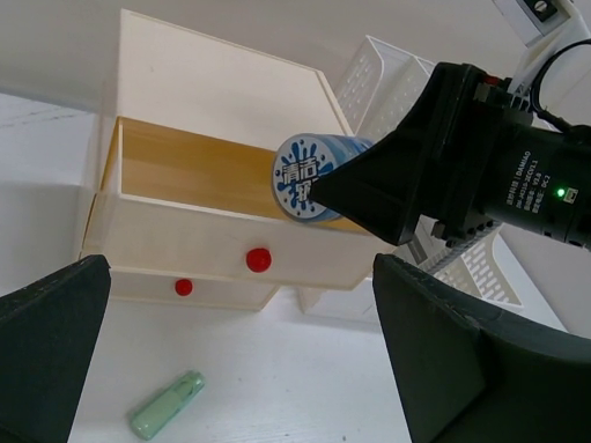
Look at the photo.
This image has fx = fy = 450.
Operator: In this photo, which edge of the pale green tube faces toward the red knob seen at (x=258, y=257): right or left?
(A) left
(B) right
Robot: (B) right
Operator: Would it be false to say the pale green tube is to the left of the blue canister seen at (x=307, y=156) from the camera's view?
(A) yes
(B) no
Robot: (B) no
